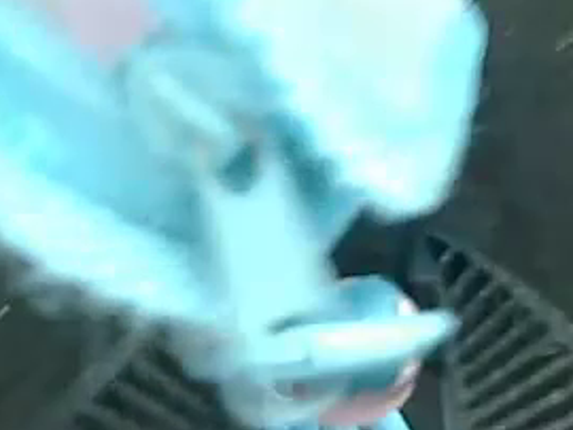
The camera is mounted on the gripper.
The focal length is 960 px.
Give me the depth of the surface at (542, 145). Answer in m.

0.254

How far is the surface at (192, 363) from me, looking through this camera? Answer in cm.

10.8

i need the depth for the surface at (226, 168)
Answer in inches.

4.3

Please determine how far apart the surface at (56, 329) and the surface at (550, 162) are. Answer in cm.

13.1

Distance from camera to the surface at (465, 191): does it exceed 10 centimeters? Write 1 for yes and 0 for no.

1

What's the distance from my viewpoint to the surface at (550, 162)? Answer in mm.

253

